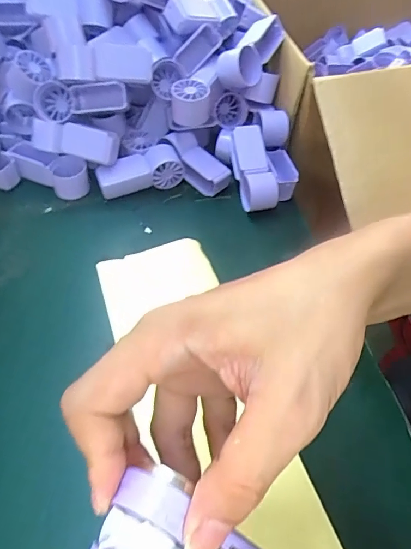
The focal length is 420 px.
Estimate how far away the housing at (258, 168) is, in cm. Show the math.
Edge pixels: (243, 125), (263, 210)
Actual span ≈ 9.6 cm
Span in the image = √((263 − 243)² + (210 − 125)²) = 87 px
Distance from the camera = focal length × actual span ÷ span in the image = 420 × 9.6 ÷ 87 = 46.3 cm
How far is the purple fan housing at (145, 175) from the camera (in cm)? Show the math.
Edge pixels: (100, 189), (180, 161)
Actual span ≈ 9.5 cm
Span in the image = √((180 − 100)² + (189 − 161)²) = 85 px
Distance from the camera = focal length × actual span ÷ span in the image = 420 × 9.5 ÷ 85 = 46.9 cm
